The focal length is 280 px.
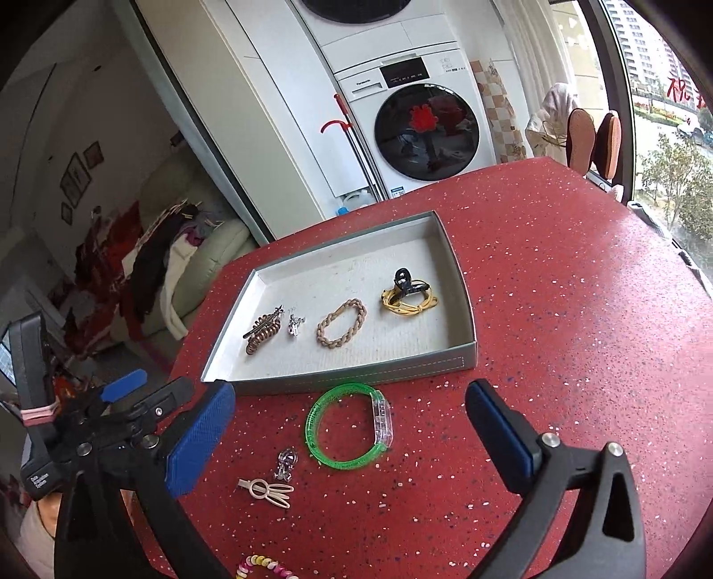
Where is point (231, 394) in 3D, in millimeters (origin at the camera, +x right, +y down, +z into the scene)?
(-50, 39, 105)

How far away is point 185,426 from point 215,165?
120.5 centimetres

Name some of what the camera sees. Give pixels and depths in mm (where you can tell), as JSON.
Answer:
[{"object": "beige hair clip", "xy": [268, 490], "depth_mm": 187}, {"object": "clear clasp", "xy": [382, 421]}, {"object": "silver charm", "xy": [285, 463], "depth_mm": 201}, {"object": "green bangle", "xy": [348, 428]}]

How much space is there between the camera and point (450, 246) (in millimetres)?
260

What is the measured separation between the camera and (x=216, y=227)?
1.13 m

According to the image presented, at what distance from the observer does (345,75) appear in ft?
2.89

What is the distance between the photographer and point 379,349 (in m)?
0.25

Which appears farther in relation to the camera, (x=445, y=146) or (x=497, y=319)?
(x=445, y=146)

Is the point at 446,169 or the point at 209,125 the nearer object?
the point at 209,125

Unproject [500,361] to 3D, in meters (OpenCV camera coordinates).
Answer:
(0.123, 0.046, 0.195)

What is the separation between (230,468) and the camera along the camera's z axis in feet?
0.72

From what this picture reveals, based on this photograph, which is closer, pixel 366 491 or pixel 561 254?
pixel 366 491

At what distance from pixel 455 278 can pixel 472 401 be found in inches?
7.14

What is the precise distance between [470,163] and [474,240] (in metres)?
1.09

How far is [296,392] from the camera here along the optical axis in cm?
25.5

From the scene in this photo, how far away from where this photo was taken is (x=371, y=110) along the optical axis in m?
0.99

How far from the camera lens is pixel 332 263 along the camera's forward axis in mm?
392

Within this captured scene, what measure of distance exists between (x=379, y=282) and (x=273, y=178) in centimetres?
89.9
